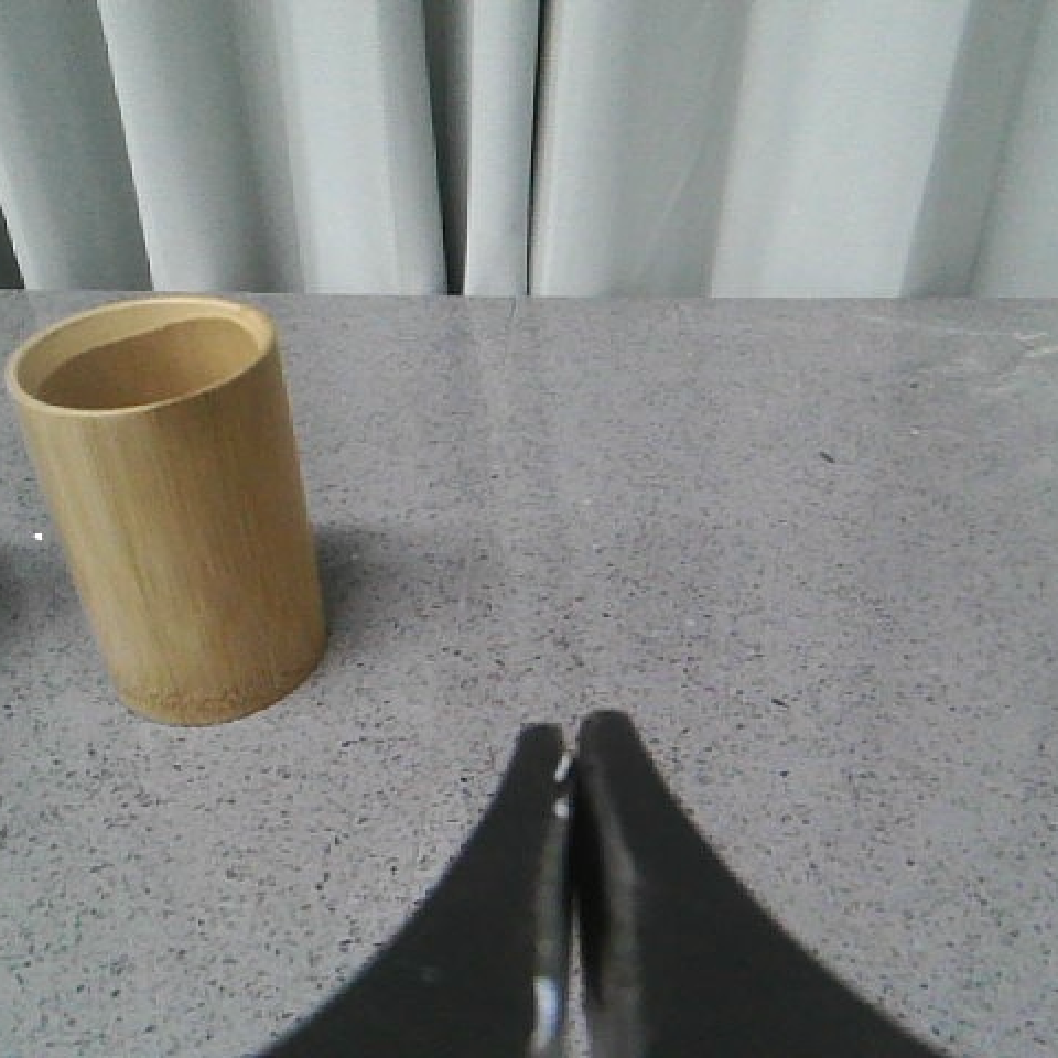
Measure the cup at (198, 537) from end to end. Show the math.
Actual span: about 14.7 cm
Edges: (123, 303), (254, 710)
Apparent span = sqrt((254 - 123)^2 + (710 - 303)^2) = 428 px
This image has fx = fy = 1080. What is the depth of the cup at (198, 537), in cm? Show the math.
Distance from the camera = focal length * actual span / apparent span = 1080 * 14.7 / 428 = 37.1 cm
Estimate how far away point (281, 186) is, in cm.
68.3
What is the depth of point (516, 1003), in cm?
6.5
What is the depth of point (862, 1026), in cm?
6.2
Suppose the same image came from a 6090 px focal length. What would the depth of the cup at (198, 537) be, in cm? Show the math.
Distance from the camera = focal length * actual span / apparent span = 6090 * 14.7 / 428 = 209.2 cm
